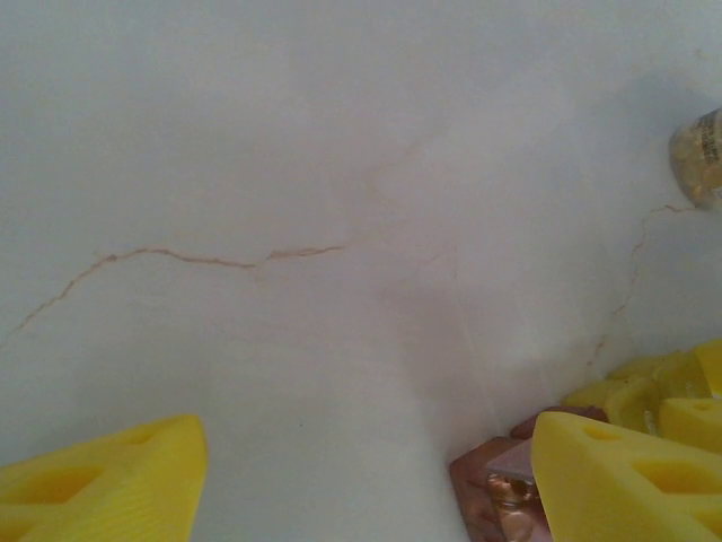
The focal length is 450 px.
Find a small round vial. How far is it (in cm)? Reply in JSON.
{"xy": [700, 140], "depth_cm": 22.9}
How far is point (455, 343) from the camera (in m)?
0.159
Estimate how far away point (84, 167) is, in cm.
12.1
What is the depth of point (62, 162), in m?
0.119
